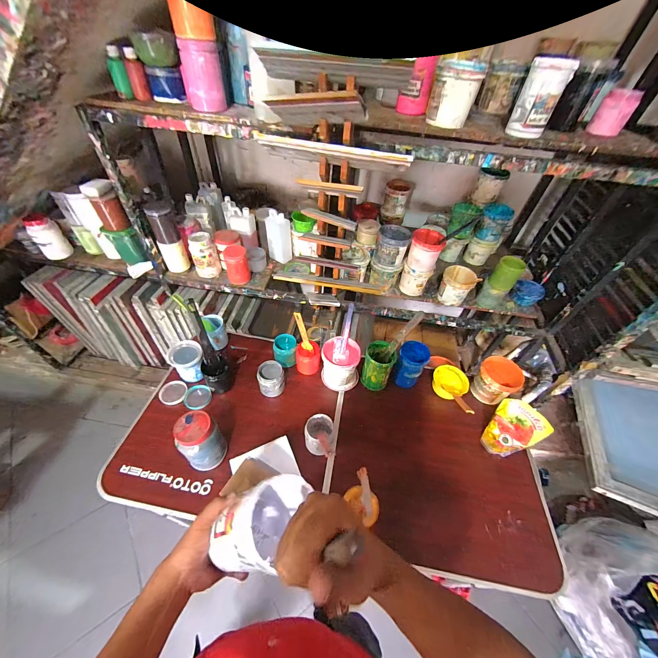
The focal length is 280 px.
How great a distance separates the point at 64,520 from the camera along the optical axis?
1.279 m

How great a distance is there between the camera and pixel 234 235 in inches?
44.93

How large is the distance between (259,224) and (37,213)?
851 mm

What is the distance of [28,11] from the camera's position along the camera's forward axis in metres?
0.486

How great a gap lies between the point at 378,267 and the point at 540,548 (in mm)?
936

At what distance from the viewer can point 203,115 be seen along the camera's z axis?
73.2 centimetres

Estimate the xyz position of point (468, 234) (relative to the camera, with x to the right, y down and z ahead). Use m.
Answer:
(0.623, -0.422, 1.238)

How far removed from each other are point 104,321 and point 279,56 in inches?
52.69

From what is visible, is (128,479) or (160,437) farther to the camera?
(160,437)

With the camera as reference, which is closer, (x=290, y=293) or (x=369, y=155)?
(x=369, y=155)

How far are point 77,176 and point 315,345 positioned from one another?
47.05 inches

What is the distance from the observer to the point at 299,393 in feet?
3.220

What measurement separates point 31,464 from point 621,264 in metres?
2.484

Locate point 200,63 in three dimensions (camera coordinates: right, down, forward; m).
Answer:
(-0.307, -0.634, 0.664)

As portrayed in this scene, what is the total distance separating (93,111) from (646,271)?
157.0cm

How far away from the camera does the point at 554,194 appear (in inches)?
51.23

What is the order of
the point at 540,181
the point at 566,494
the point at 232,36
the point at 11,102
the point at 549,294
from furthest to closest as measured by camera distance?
the point at 566,494
the point at 540,181
the point at 549,294
the point at 232,36
the point at 11,102

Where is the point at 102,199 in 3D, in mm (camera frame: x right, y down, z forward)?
(-785, -450, 962)

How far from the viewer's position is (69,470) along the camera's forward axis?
1.368 meters

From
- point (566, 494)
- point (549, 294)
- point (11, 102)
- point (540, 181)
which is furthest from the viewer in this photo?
point (566, 494)

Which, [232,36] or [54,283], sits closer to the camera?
[232,36]

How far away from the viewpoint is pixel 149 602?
1.090ft

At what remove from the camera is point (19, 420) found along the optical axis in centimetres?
143.7
